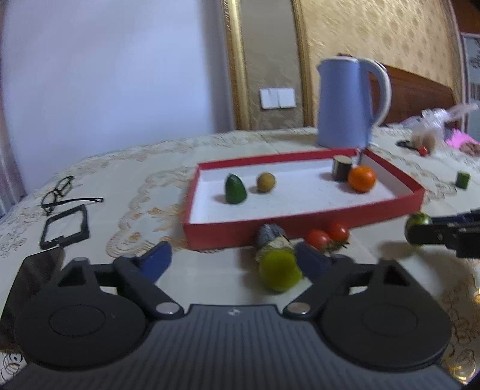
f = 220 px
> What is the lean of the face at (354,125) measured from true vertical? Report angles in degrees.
5°
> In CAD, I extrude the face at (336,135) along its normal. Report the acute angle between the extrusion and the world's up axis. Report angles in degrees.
87°
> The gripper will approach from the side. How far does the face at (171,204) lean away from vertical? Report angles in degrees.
90°
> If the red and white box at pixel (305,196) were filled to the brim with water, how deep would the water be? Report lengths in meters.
0.03 m
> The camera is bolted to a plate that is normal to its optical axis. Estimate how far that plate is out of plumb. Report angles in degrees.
27°
